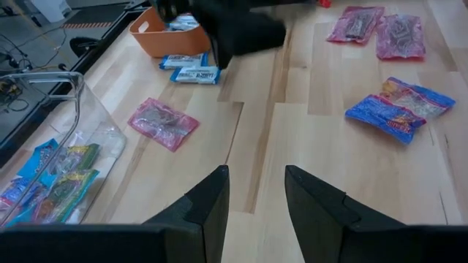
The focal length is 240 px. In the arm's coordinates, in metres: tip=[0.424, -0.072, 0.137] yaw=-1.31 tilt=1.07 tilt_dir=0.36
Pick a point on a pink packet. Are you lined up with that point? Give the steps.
Pink packet: at (161, 123)
Where the gripper would land if it went straight down: (274, 253)
Error right in the picture ≈ -0.145 m
Error up in the picture ≈ 0.179 m
Picture right, in the arm's axes = (cos(yaw), sin(yaw)) = (cos(-1.31), sin(-1.31)) = (0.258, -0.966)
Picture up, in the arm's axes = (-sin(yaw), cos(yaw)) = (0.966, 0.258)
Move = error right * picture right + error up * picture up = -0.145 * (0.258, -0.966) + 0.179 * (0.966, 0.258) = (0.136, 0.186) m
Goal = tip + move = (0.424, -0.072) + (0.136, 0.186) = (0.560, 0.114) m
Length of the move = sqrt(0.136^2 + 0.186^2) = 0.230 m
Lined up (within 0.02 m)? 0.230 >= 0.02, so no
